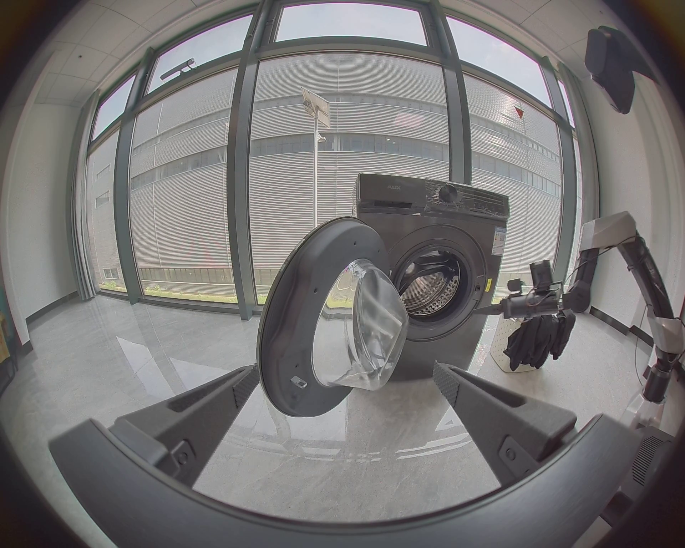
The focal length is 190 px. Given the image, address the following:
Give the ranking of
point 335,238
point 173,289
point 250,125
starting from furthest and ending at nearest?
point 173,289, point 250,125, point 335,238

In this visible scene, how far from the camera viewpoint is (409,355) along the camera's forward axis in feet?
2.31

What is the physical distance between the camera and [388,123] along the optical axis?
3.281ft

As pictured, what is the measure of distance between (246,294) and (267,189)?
29.12 inches

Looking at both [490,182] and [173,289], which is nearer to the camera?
[490,182]

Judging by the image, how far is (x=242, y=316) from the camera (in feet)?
4.08

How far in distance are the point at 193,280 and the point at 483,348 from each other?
2213mm

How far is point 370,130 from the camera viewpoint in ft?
3.35

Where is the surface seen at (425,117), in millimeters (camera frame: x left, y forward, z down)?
(-582, 975, -1085)

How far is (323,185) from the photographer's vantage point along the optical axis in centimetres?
113.5

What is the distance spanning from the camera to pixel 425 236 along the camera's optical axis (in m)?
0.57

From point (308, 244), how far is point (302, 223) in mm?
1010

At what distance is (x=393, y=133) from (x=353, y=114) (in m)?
0.29

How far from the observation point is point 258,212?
3.895 feet

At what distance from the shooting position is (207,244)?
4.059ft

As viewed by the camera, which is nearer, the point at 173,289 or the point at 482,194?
the point at 482,194

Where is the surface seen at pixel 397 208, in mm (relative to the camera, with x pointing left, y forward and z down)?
(-173, 540, -202)
